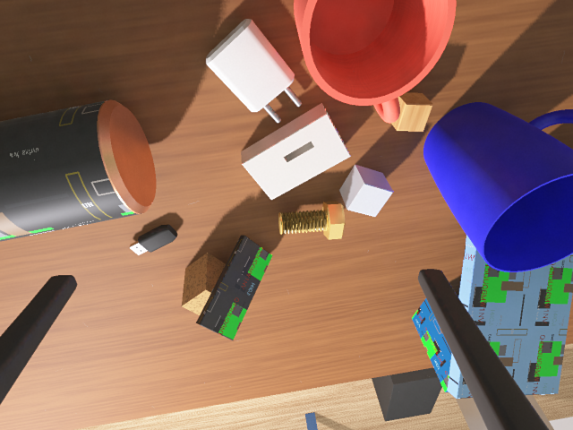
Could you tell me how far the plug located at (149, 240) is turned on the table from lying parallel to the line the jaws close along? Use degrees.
27
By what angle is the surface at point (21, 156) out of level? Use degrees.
48
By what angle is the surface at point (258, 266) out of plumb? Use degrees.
40
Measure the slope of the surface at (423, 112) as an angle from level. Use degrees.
0
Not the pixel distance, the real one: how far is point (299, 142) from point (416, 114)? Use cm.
8.7
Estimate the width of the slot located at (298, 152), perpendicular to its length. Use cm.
0.6
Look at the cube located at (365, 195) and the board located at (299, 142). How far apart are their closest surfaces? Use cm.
2.2
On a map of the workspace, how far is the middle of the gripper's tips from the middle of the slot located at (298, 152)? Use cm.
7.1
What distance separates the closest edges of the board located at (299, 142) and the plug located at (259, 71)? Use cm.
0.8
